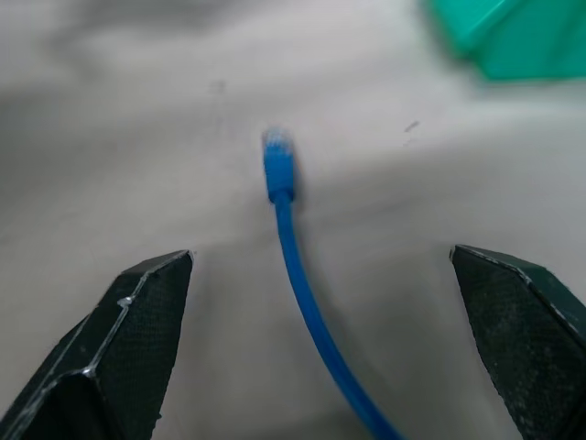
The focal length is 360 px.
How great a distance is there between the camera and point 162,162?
135 mm

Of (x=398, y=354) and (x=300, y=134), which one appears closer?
(x=398, y=354)

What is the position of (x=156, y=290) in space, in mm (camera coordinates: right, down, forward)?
(-29, 15, 78)

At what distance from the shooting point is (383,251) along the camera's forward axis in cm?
10.9

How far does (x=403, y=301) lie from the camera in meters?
0.10

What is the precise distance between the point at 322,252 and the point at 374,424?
48mm

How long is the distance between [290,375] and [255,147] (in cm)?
8.4

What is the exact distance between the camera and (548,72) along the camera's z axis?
5.92 inches

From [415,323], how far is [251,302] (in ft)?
0.14

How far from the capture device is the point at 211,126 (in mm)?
145

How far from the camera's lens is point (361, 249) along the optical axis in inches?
4.32

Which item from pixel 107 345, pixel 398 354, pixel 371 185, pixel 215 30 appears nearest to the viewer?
pixel 107 345

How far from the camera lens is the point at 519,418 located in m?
0.07

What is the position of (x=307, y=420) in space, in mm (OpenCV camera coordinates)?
(4, 47, 83)

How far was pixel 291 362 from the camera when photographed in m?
0.09

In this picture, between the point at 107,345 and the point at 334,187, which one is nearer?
the point at 107,345
